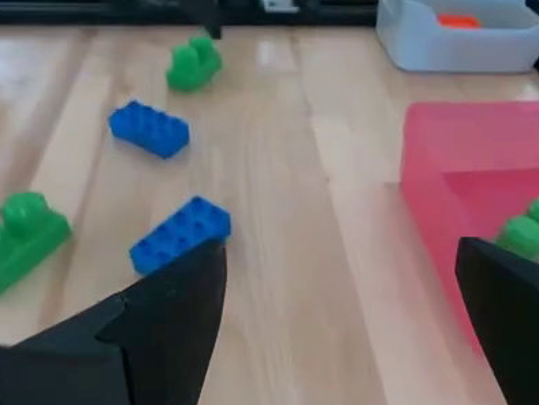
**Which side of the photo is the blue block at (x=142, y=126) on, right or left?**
Left

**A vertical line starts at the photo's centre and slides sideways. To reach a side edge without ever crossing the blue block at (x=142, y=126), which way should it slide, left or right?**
Right

